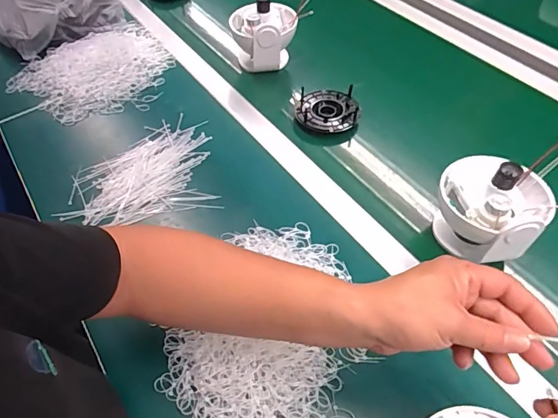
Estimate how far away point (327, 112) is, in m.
0.686
